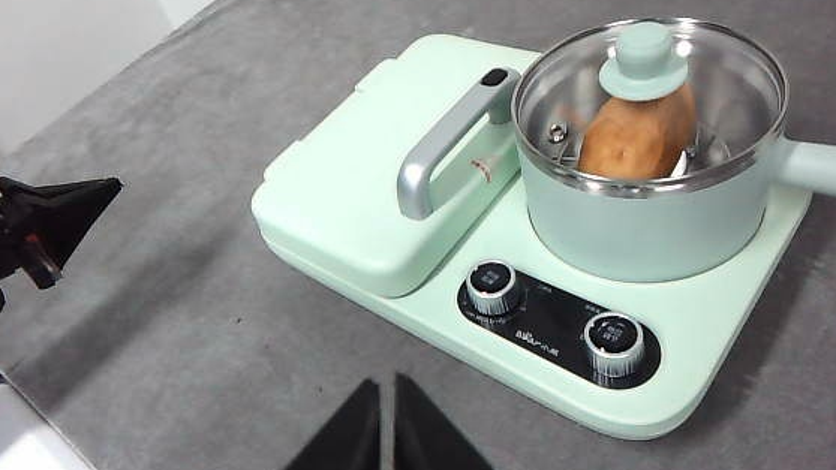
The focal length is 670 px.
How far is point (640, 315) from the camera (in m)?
0.415
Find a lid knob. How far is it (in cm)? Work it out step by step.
Position in the image: (646, 69)
Endpoints: (643, 23), (643, 99)
Apparent size = 99 − 23 = 76 px
Real size ≈ 4.4 cm
Depth = focal length × real size / apparent size = 670 × 4.4 / 76 = 38.8 cm
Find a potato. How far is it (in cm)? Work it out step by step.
Position in the image: (635, 139)
Endpoints: (586, 131), (694, 131)
Apparent size = 694 − 586 = 108 px
Real size ≈ 6.3 cm
Depth = focal length × real size / apparent size = 670 × 6.3 / 108 = 39.1 cm
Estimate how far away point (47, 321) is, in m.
0.635
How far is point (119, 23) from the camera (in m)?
1.560
